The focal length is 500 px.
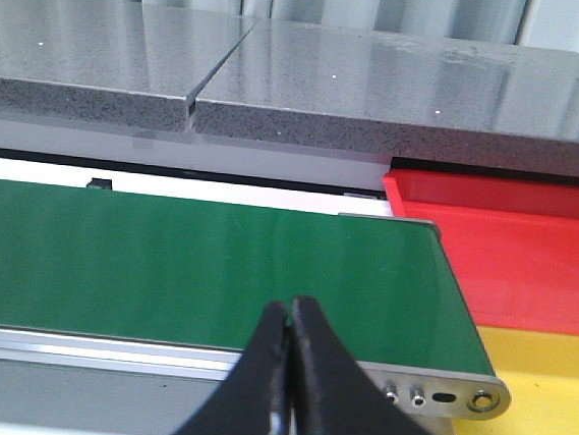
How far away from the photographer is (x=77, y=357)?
24.7cm

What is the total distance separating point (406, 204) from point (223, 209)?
9.85 inches

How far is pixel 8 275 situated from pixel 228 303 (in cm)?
12.2

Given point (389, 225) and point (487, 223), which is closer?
point (389, 225)

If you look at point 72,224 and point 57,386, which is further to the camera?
point 72,224

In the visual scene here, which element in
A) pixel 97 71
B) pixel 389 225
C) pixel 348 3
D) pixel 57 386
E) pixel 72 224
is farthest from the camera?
pixel 348 3

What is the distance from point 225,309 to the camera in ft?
0.889

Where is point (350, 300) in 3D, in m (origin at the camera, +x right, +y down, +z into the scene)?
(0.035, 0.047, 0.285)

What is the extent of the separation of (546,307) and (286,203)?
0.258 m

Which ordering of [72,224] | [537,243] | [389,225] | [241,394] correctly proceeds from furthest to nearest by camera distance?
[537,243]
[389,225]
[72,224]
[241,394]

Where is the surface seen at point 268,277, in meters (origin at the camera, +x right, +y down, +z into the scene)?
(-0.013, 0.036, 0.298)

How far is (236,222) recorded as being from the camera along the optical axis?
1.142ft

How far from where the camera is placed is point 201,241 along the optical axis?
1.062ft

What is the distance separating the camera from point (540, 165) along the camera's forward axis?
1.650 ft

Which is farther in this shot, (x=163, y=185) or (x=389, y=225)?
(x=163, y=185)

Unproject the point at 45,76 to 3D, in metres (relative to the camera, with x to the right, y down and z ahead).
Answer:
(-0.254, -0.146, 0.520)

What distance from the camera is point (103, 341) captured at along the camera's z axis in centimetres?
24.5

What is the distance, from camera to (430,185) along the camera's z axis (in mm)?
535

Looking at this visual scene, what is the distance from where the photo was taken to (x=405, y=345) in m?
0.257

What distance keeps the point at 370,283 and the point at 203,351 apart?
4.30 inches

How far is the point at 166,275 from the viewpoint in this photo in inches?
11.50

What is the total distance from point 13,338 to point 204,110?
314 millimetres

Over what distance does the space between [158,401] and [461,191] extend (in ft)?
1.258
